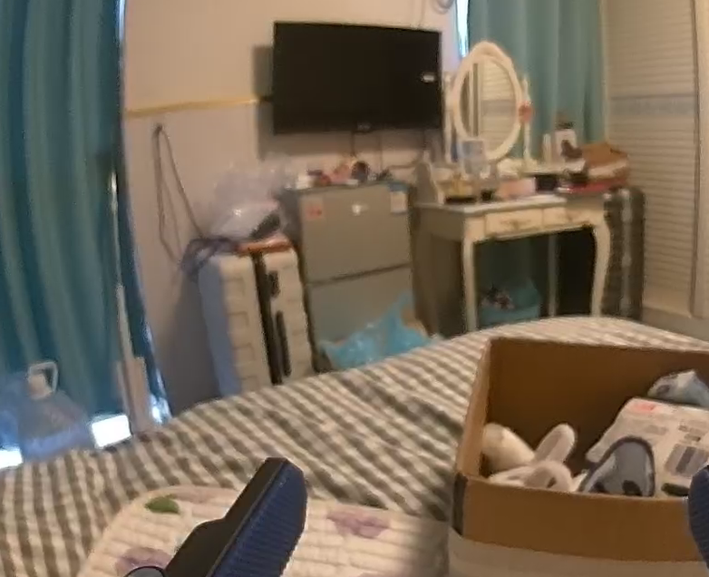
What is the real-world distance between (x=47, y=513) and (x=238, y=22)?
6.424ft

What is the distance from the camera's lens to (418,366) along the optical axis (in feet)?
2.08

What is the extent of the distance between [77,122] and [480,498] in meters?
2.02

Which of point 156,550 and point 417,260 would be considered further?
point 417,260

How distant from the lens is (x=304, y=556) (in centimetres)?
34.2

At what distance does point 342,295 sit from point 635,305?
1448mm

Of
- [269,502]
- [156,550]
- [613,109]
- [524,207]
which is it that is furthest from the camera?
[613,109]

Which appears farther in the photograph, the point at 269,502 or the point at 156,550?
the point at 156,550

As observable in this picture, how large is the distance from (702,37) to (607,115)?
0.71m

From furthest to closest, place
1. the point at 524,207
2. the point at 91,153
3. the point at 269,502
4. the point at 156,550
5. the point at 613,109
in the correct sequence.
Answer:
the point at 613,109 > the point at 524,207 > the point at 91,153 > the point at 156,550 > the point at 269,502

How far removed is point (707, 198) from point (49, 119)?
2.71 meters

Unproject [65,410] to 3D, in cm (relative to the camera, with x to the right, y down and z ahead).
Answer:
(-83.5, 31.8, 140.9)

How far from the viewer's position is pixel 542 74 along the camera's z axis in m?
2.41

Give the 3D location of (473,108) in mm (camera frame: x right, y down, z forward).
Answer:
(488, -784, 2302)

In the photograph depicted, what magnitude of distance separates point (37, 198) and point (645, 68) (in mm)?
2681

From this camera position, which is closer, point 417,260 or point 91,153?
point 91,153

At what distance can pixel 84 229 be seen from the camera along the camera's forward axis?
1883 mm

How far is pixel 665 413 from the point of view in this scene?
0.35 metres

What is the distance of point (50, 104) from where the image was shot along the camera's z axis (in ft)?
5.71

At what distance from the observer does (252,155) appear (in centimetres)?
204.2

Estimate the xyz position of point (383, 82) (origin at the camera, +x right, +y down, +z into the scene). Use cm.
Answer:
(8.8, -81.5, 212.4)

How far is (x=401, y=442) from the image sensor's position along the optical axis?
19.01 inches

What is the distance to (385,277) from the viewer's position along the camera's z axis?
6.416 feet
